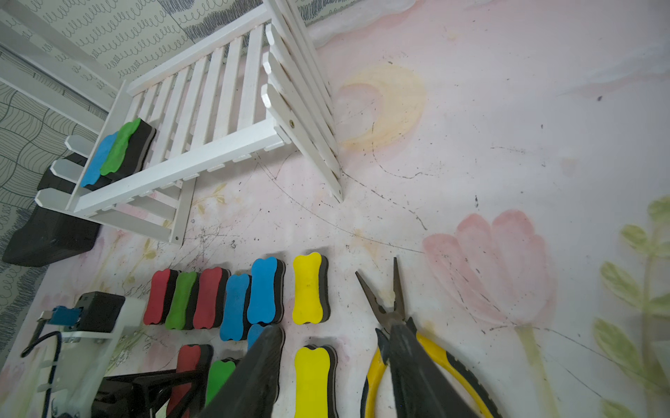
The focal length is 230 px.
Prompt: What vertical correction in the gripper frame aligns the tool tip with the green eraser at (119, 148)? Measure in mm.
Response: 22 up

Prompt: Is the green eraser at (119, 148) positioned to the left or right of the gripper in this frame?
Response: left

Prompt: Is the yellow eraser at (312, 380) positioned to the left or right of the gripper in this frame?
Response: left

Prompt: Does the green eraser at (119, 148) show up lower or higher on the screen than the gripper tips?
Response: Higher

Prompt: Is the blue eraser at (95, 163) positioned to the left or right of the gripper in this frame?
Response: left

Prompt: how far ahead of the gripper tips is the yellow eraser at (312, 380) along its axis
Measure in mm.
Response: 68

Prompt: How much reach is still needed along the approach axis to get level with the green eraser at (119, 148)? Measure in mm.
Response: 197

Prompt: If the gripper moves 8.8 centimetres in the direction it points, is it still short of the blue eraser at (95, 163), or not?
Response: Yes

